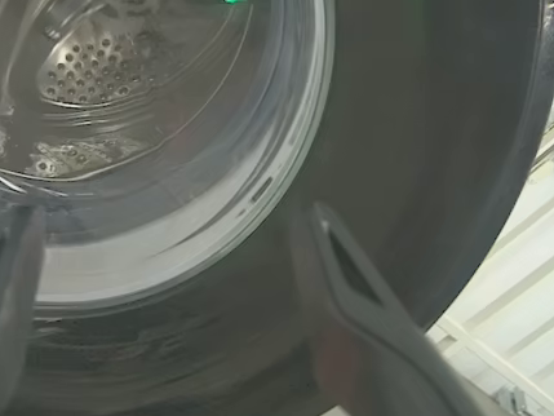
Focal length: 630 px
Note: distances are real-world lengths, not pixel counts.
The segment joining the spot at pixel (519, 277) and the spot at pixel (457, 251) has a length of 1.8 meters.
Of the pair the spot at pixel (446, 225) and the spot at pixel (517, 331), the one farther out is the spot at pixel (517, 331).
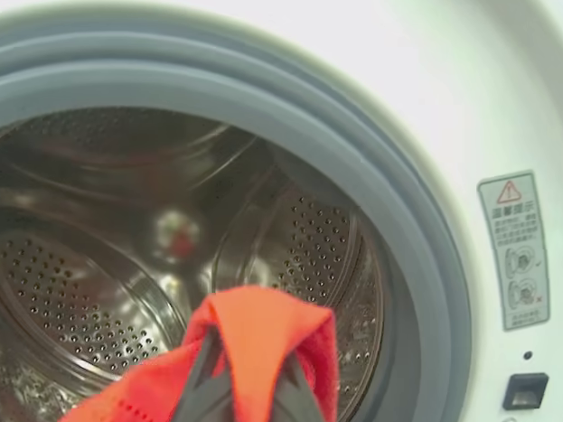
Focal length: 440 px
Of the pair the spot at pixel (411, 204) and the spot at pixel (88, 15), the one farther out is the spot at pixel (411, 204).
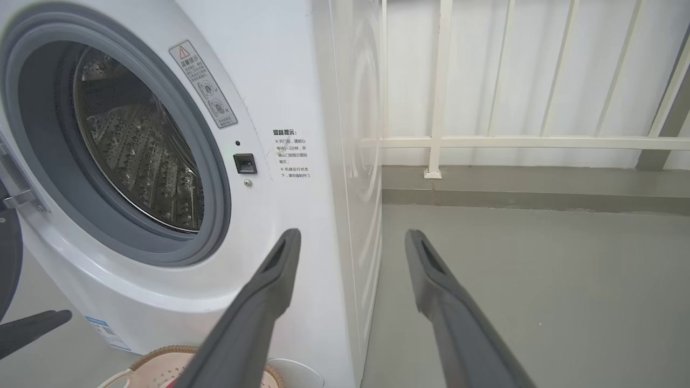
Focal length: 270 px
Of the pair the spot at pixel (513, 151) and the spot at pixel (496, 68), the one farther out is the spot at pixel (513, 151).
